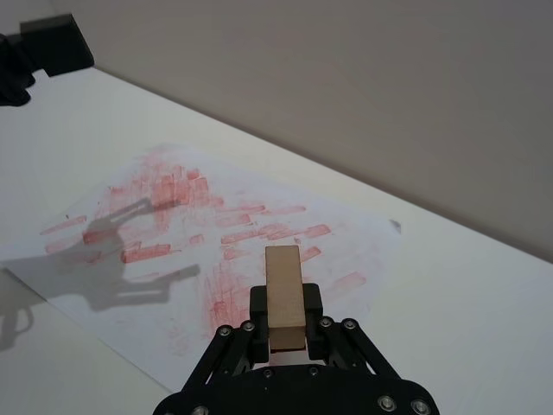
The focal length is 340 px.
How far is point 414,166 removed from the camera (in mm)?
297

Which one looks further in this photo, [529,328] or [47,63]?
[529,328]

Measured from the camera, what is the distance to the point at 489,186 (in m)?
0.264

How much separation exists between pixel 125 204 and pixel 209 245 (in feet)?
0.337

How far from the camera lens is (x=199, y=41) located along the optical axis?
359 millimetres

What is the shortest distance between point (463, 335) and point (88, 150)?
40.1cm

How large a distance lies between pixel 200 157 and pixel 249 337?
248 millimetres

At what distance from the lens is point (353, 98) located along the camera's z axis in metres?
0.297

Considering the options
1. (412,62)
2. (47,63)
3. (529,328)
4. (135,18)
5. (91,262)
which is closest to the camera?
(47,63)

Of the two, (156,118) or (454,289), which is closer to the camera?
(454,289)

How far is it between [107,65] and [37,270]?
1.080 ft

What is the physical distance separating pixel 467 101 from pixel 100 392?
0.315 m

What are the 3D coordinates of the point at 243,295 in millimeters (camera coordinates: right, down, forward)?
(-24, 65, 253)

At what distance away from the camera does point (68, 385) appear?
21.9cm

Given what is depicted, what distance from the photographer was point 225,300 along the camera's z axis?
0.826 feet

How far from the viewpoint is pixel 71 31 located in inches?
5.22

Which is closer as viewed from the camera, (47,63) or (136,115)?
(47,63)

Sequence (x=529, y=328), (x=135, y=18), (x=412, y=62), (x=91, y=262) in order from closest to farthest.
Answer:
(x=529, y=328)
(x=412, y=62)
(x=91, y=262)
(x=135, y=18)

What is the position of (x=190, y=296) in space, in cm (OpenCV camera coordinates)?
(-6.4, 6.7, 25.6)

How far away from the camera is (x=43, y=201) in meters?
0.338

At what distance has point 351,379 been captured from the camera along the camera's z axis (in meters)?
0.108

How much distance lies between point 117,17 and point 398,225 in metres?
0.409

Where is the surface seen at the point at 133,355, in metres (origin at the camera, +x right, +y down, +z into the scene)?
(-0.096, 0.100, 0.229)
